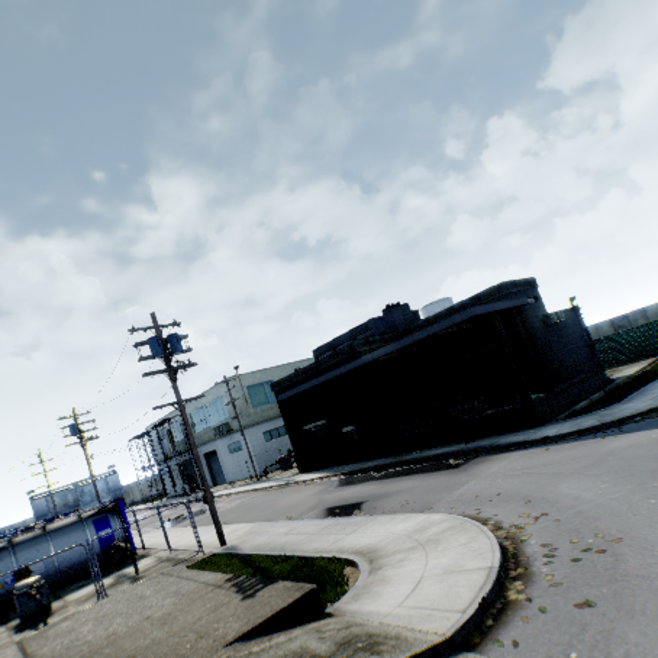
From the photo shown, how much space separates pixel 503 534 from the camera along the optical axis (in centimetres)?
1020

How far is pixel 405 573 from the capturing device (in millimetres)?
9216

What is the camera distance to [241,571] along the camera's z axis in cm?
1299

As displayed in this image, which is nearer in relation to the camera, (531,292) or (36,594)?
(36,594)

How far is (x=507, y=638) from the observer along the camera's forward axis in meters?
6.33

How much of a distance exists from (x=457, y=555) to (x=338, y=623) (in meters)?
2.97

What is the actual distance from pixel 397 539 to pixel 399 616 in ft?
13.4

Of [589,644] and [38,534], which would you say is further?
[38,534]

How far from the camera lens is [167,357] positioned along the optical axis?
18780mm

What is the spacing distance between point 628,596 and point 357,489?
1566cm

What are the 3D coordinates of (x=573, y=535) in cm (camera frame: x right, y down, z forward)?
(473, 407, 906)

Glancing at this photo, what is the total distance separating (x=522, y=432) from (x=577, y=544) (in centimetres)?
1286

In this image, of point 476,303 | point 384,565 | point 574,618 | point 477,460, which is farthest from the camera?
point 476,303

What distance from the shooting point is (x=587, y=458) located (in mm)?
14117

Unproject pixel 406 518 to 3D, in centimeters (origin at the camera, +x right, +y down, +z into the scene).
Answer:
(222, 555, 1319)

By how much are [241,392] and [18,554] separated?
25.9 meters

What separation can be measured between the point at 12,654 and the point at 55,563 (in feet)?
36.2

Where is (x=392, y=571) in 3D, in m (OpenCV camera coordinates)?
(1.32, 5.18, 9.50)

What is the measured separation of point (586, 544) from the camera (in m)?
8.51

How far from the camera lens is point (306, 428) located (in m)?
32.7

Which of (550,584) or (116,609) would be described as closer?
(550,584)

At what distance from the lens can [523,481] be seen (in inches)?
544

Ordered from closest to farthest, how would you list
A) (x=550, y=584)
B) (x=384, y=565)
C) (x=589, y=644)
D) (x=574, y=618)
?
(x=589, y=644) < (x=574, y=618) < (x=550, y=584) < (x=384, y=565)
